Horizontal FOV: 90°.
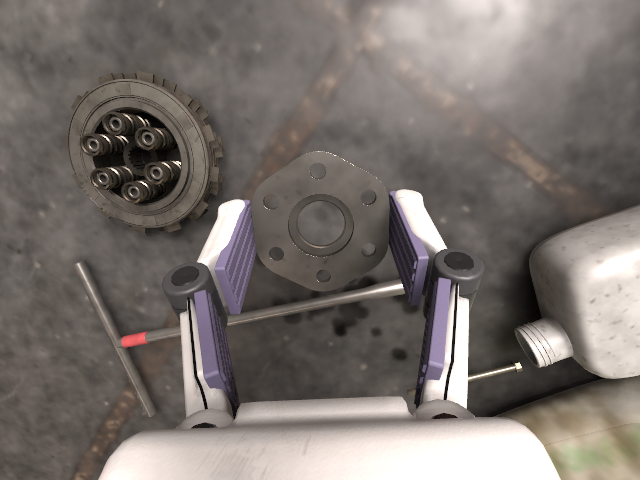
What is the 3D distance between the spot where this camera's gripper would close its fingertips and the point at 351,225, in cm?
1.4

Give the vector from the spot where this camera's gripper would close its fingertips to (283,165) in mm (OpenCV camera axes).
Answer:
(-30, -58, 124)

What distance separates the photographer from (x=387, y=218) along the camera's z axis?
0.135 m

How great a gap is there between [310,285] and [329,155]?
0.058m

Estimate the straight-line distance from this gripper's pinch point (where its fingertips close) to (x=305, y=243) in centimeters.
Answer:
1.1

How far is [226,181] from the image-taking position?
0.267 m

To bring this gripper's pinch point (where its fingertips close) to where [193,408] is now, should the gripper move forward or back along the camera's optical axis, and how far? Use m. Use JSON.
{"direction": "back", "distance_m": 0.060}

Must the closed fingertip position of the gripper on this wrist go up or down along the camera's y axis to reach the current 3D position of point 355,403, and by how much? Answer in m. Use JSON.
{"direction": "down", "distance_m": 0.033}

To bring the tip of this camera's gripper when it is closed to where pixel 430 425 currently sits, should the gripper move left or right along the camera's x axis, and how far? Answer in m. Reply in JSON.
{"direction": "right", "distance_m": 0.017}

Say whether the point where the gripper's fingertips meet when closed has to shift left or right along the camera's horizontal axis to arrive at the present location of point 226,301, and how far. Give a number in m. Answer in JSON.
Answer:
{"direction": "left", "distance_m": 0.034}

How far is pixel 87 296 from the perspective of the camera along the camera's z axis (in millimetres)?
297

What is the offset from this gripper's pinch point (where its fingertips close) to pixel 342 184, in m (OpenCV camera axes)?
(0.009, -0.020, -0.005)

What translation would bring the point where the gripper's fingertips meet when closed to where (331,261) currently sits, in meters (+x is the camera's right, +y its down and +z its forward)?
(0.005, 0.013, 0.006)

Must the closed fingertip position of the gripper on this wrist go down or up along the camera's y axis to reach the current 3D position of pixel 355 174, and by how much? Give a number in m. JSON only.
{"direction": "up", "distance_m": 0.024}

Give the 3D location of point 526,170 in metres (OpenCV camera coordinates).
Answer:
(0.161, -0.054, 0.249)

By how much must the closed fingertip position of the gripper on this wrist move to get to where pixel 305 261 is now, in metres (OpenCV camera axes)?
(-0.007, 0.013, 0.006)

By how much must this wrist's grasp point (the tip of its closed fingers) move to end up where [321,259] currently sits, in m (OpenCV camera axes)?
(0.000, 0.012, 0.006)

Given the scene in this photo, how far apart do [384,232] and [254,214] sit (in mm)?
56

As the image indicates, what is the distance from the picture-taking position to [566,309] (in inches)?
8.96
